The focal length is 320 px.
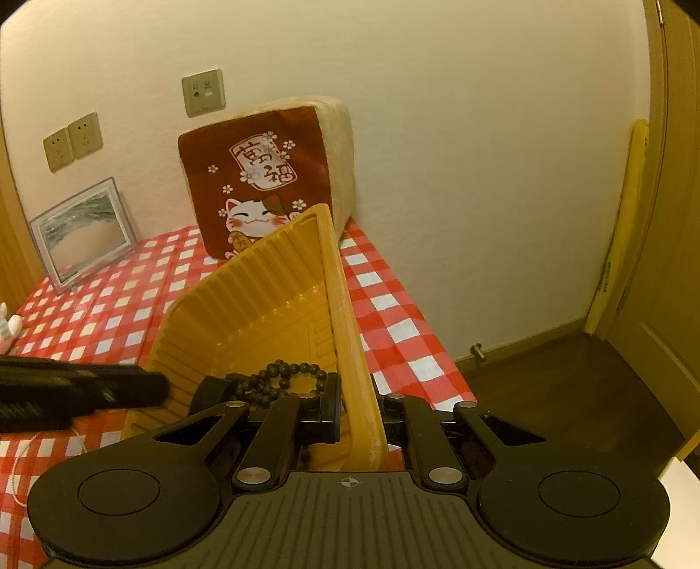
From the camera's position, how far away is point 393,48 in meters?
0.537

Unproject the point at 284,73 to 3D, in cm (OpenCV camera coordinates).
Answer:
(-12.8, -45.6, 52.6)

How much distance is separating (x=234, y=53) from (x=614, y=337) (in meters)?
1.744

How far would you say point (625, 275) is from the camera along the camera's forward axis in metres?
1.015

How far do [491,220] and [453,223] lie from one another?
0.131m

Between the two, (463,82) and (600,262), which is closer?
(463,82)

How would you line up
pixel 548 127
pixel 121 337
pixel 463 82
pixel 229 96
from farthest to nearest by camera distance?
pixel 548 127, pixel 463 82, pixel 229 96, pixel 121 337

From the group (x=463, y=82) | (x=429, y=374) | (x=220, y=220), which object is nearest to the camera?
(x=429, y=374)

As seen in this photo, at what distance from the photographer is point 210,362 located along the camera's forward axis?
12.26 inches

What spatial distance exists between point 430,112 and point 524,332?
3.093ft

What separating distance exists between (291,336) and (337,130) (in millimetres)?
295

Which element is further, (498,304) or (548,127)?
(498,304)

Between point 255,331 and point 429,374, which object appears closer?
point 429,374

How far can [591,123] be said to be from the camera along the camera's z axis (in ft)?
2.345

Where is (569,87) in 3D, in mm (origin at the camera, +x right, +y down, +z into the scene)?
(651, -633, 636)

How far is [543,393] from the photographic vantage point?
1078 mm

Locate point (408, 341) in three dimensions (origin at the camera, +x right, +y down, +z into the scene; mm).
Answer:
(59, 38, 319)

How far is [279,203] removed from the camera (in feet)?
1.404

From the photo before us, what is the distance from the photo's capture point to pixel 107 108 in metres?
0.452

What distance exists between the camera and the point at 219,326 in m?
0.333

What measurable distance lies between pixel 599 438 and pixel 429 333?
1105 millimetres

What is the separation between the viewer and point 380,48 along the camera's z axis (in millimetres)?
533

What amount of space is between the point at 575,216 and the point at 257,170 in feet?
3.452
